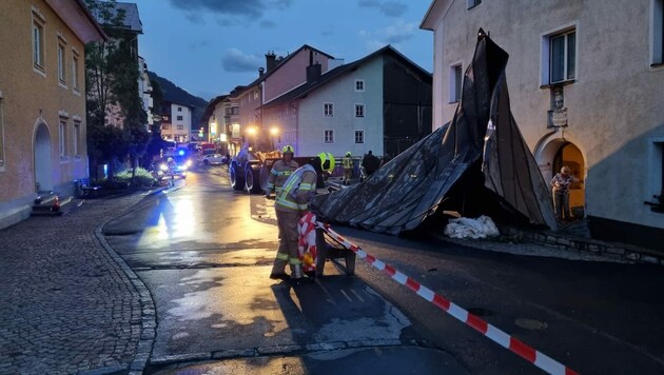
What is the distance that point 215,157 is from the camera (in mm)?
59625

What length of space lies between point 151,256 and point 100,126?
649 inches

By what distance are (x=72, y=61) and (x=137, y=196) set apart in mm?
5586

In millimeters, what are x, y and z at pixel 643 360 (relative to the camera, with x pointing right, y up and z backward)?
(2797, -1557, -4898)

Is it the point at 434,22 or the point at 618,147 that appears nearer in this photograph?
the point at 618,147

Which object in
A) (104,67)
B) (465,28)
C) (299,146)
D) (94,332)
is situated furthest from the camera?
(299,146)

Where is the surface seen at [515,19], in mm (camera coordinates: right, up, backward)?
(4863, 4445, -14422)

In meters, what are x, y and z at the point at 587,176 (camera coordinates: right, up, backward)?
(5.70, 0.25, -12.16)

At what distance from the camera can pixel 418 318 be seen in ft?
19.7

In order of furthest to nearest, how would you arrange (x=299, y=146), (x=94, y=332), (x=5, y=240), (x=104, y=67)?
1. (x=299, y=146)
2. (x=104, y=67)
3. (x=5, y=240)
4. (x=94, y=332)

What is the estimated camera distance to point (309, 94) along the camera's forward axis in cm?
4081

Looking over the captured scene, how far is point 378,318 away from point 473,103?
8099mm

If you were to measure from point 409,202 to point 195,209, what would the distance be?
7.78m

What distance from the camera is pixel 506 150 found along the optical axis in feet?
38.4

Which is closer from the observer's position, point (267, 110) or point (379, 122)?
point (379, 122)

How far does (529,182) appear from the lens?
11.8 meters

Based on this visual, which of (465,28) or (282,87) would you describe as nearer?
(465,28)

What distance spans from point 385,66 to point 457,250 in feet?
108

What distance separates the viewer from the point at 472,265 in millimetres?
9039

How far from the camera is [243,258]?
30.8 ft

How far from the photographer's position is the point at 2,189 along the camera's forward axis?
41.4ft

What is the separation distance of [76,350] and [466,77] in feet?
34.7

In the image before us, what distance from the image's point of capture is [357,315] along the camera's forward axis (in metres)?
6.10
